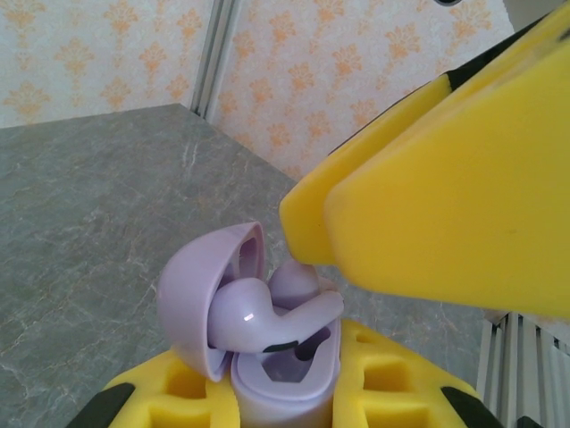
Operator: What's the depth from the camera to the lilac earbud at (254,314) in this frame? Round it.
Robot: 6 centimeters.
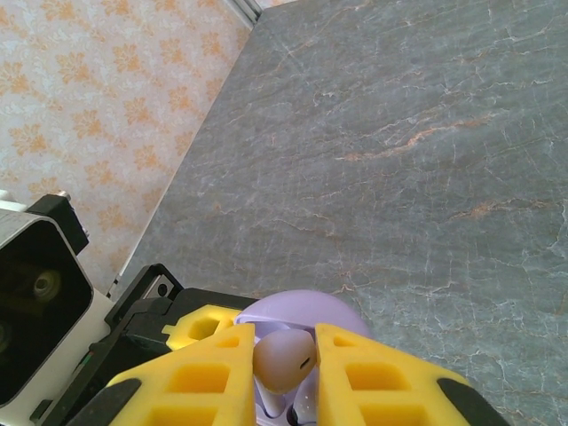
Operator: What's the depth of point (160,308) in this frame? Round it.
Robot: 14 centimeters.
